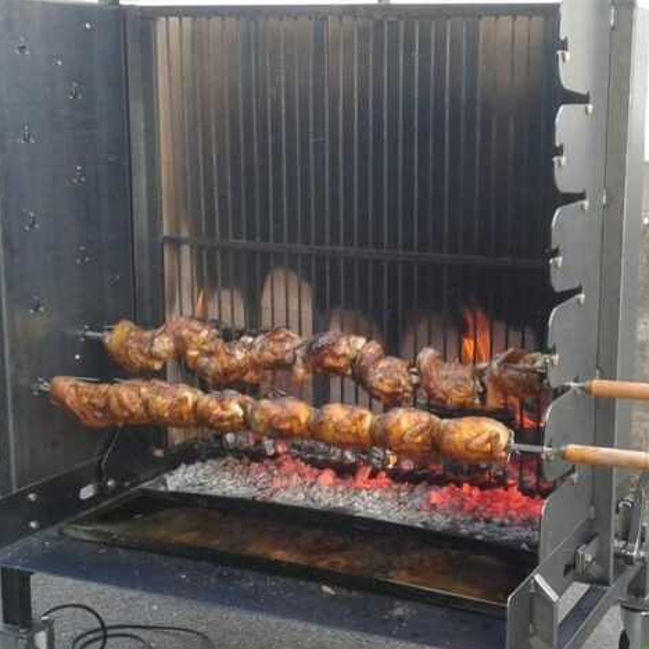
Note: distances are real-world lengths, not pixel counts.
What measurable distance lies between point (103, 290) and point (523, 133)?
47.8 inches

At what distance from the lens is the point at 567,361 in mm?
2580

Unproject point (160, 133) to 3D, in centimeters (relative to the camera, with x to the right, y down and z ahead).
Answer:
(-46, -53, 352)

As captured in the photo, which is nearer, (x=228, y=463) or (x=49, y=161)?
(x=49, y=161)

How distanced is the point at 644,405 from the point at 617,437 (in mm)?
1846

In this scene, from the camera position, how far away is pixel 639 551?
3.09 meters

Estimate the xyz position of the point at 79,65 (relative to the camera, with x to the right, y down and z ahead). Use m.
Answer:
(-0.63, -0.67, 3.26)

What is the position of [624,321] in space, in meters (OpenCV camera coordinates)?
(0.68, -0.01, 2.84)

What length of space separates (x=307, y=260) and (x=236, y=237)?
0.22 meters

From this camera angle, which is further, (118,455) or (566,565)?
(118,455)

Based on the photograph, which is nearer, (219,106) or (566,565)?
(566,565)

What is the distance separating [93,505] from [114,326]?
50cm

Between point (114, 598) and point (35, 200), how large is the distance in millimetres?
1448

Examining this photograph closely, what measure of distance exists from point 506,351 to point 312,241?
69 centimetres

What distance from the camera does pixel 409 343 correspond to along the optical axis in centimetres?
331

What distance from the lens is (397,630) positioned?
8.83 feet

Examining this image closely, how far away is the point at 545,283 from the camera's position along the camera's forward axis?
3.10 m

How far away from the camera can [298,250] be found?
3391mm

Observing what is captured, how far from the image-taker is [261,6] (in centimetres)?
327

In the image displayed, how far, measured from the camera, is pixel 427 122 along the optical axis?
10.3 ft

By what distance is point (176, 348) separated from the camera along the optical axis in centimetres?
337
